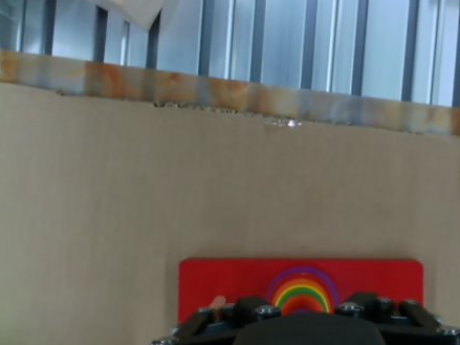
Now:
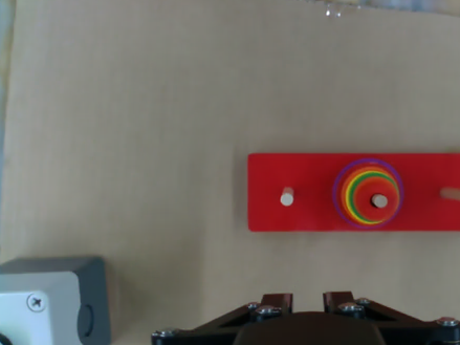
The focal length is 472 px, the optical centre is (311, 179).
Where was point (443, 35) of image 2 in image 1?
[381, 148]
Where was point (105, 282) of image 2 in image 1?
out of view
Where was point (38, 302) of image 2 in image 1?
out of view
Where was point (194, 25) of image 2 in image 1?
[131, 138]
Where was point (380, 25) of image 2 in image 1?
[318, 139]
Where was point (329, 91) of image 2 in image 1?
[266, 203]
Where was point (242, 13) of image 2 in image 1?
[180, 125]
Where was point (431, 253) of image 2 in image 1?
out of view
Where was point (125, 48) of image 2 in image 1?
[61, 160]
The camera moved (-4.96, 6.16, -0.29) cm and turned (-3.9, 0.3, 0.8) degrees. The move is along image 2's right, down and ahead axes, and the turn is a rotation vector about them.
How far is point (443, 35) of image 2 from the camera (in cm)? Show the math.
Match in image 1: (381, 148)
Lens distortion: small
With the camera's turn undone = (381, 148) rotated by (3.9, -0.3, -0.8) degrees = (378, 115)
Parallax in y = 115 - 35 = 80 px
Pixels from centre = 115 - 179 = -64 px
Depth = (focal length × move down - pixels from centre × move ahead) / parallax = (472 × 6.16 - (-64) × (-0.29)) / 80 = (2907.52 - 18.56) / 80 = 2888.96 / 80 = 36.1 cm
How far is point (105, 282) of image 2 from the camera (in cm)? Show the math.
Match in image 1: out of view, so can't triangulate
Depth ≈ 35.9 cm
